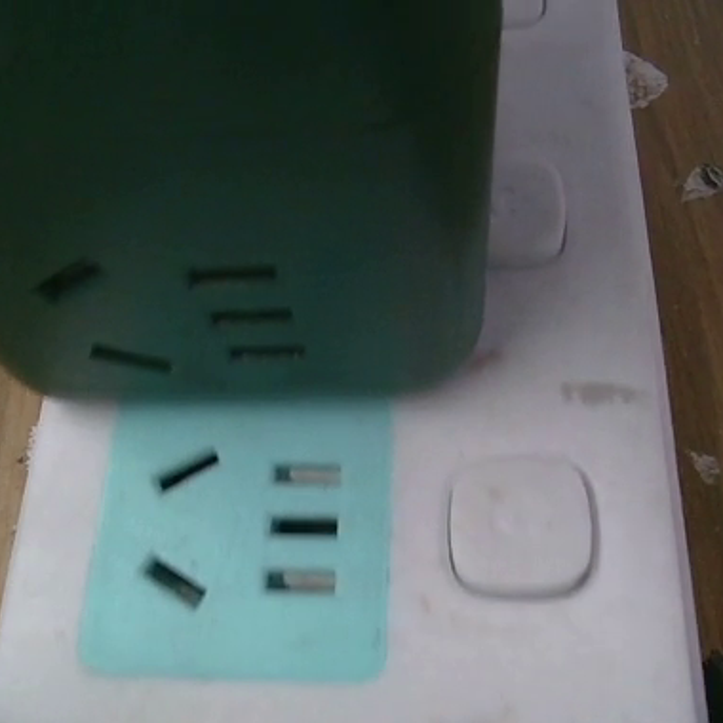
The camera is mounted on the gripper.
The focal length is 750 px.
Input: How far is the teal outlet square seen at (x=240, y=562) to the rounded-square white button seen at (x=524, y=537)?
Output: Somewhere around 0.030 m.
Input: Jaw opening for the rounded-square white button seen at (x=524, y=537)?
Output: Around 0.015 m across.
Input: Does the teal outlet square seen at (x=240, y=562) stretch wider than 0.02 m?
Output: Yes.
